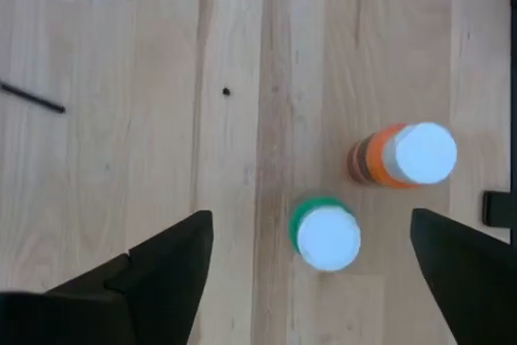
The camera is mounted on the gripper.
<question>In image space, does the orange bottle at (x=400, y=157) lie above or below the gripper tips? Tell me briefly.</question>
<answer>In the image, the orange bottle at (x=400, y=157) is above the gripper tips.</answer>
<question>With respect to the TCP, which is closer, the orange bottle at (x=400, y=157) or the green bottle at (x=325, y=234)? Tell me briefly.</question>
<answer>the green bottle</answer>
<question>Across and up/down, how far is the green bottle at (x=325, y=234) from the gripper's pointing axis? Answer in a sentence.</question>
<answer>It's 9 mm to the right and 21 mm down.</answer>
